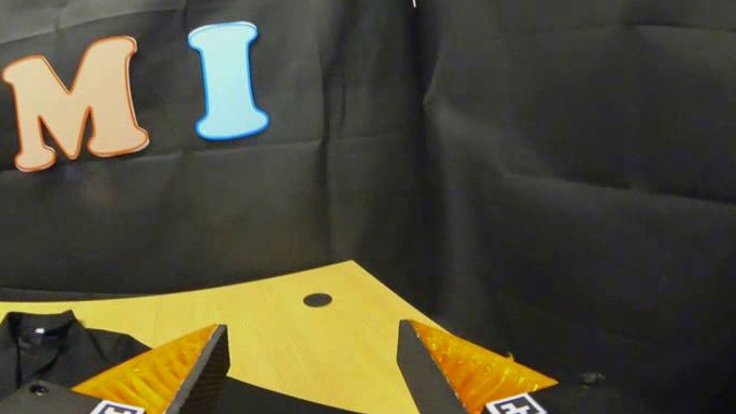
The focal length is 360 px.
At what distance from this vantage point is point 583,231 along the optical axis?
2.102 feet

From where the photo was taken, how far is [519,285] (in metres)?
0.786

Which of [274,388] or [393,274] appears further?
[393,274]

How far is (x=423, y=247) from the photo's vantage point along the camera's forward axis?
0.949 metres

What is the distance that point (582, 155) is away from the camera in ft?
2.028

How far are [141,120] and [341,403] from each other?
2.333 ft

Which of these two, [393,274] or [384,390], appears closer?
[384,390]

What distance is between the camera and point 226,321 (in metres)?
0.537

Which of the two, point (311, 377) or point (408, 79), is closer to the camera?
point (311, 377)

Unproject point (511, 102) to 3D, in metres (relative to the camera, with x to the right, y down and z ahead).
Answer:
(0.326, -0.253, 0.720)

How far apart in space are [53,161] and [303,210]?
1.976 feet

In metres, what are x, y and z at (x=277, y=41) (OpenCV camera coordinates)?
(-0.188, -0.424, 0.712)

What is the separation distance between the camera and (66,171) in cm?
57.9

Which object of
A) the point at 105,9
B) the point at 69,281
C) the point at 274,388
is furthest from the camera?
the point at 69,281

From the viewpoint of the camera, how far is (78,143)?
22.87 inches

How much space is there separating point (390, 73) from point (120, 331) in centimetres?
85.4

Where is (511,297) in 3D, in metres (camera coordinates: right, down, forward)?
(0.359, 0.246, 0.807)

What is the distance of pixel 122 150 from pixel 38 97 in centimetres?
27.8

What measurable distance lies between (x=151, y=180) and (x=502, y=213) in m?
0.786

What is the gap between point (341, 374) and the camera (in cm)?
41.8

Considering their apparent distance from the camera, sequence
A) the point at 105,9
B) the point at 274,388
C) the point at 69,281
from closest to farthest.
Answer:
the point at 274,388, the point at 105,9, the point at 69,281

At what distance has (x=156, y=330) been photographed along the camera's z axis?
0.481 m

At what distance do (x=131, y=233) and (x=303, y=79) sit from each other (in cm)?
55.1
